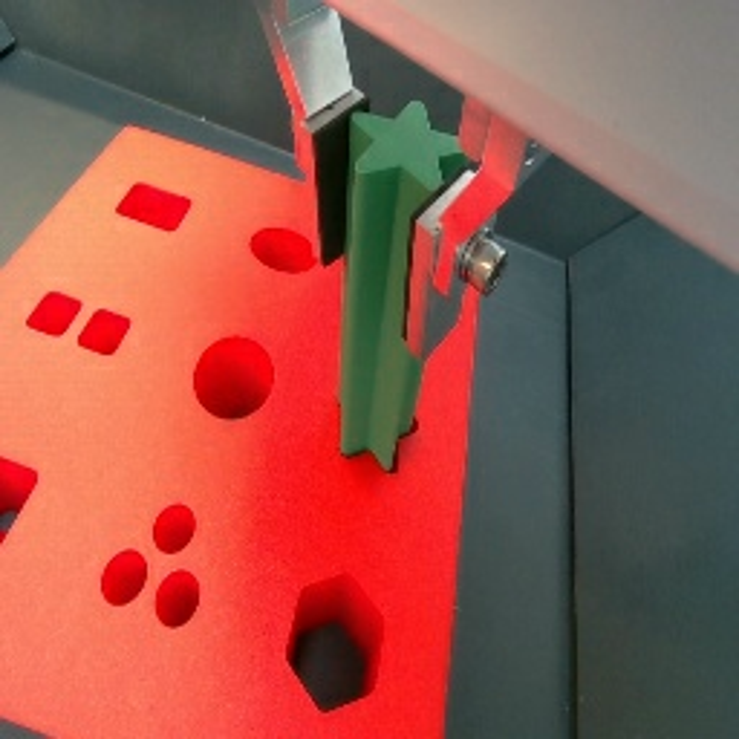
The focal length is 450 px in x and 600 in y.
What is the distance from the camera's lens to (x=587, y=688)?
0.20 meters

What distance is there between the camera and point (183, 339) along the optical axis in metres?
0.21

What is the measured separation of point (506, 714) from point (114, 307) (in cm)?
22.8

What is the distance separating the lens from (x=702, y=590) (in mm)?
188

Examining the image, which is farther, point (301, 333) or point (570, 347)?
point (570, 347)

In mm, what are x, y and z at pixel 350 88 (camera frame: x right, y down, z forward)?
(-3, -63, 133)

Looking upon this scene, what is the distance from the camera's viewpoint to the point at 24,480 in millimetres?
177

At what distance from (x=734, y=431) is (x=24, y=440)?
0.31 meters

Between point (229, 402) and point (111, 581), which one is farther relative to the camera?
point (229, 402)

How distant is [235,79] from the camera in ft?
1.14

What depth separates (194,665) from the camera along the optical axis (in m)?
0.15

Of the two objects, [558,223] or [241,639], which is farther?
[558,223]

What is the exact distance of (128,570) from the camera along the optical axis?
0.17m

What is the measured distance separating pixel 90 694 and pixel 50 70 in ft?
1.30

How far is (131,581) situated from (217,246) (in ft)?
0.43

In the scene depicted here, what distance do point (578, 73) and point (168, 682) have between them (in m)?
0.16

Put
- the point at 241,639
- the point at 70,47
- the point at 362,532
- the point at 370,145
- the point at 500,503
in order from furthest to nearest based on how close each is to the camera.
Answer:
1. the point at 70,47
2. the point at 500,503
3. the point at 362,532
4. the point at 241,639
5. the point at 370,145

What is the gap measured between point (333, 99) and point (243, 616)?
0.433 ft

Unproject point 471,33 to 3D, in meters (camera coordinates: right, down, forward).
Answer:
(0.017, -0.039, 0.070)

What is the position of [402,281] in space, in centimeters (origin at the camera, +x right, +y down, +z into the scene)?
(1.3, -2.0, 13.8)

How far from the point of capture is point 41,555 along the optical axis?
16.0 cm

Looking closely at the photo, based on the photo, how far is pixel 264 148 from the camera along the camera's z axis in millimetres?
367

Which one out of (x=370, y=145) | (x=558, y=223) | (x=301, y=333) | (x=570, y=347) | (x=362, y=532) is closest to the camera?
(x=370, y=145)
